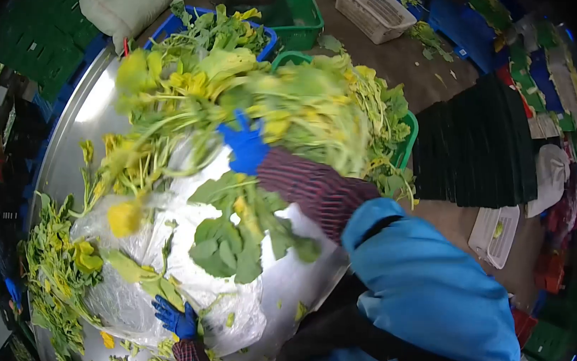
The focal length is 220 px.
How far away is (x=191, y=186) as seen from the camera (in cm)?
50.2

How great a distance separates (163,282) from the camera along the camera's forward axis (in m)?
0.46

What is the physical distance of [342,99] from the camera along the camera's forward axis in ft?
1.61

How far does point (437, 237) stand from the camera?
191mm

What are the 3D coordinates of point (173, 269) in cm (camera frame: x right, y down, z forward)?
(-29.6, 22.4, 47.1)

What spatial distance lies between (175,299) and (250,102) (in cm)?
53.3

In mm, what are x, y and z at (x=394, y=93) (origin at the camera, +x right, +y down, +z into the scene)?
(382, -319, 680)

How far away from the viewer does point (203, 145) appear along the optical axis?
470 millimetres

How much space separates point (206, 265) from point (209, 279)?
0.04m

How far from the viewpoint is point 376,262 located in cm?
21.8

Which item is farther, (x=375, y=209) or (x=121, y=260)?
(x=121, y=260)

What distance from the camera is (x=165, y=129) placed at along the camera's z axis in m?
0.45

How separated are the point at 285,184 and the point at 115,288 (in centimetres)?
60.5

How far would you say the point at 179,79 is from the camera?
432 millimetres

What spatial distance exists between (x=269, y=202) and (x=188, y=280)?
0.969ft

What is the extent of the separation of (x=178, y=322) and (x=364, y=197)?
0.53 metres

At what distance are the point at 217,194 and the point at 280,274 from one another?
0.24m

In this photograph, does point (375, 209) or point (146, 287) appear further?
point (146, 287)

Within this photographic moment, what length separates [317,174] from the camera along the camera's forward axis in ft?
1.22

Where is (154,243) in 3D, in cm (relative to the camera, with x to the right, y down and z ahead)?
(-35.1, 15.8, 47.7)
